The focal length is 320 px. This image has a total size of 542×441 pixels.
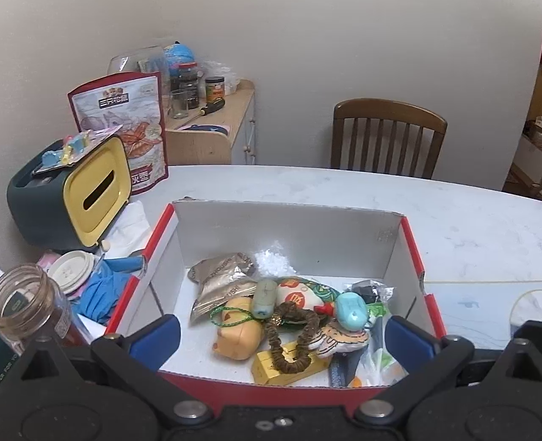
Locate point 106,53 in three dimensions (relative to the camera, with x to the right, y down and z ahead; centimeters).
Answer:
(-43.2, -44.2, 66.1)

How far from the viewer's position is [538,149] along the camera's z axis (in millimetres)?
2038

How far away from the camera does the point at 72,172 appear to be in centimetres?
36.2

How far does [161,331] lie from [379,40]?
48.23 inches

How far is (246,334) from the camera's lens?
28.9 cm

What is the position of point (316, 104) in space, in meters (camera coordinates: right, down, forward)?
(0.172, -0.455, 1.176)

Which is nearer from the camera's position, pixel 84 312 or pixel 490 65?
pixel 84 312

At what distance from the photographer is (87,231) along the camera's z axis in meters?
0.418

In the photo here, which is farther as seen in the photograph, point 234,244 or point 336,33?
point 336,33

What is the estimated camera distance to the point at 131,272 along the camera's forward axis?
0.412 meters

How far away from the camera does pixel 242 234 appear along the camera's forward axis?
1.249ft

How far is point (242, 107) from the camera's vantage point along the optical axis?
92.6cm

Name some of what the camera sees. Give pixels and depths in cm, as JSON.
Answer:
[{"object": "small yellow box", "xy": [270, 373], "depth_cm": 26.7}, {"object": "red cardboard box", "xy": [413, 247], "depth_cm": 30.2}, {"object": "white lid", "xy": [71, 269], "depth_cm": 38.1}, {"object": "brown snack packet", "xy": [219, 281], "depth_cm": 34.7}, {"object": "snack bag", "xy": [131, 120], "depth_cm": 50.6}, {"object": "yellow toy", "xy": [236, 337], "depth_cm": 28.6}]

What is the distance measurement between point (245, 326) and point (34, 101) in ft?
1.840

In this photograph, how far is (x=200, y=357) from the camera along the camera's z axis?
0.312 metres

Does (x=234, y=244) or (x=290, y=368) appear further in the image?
(x=234, y=244)

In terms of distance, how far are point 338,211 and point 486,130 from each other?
4.169 feet

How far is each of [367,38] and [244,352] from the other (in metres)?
1.146
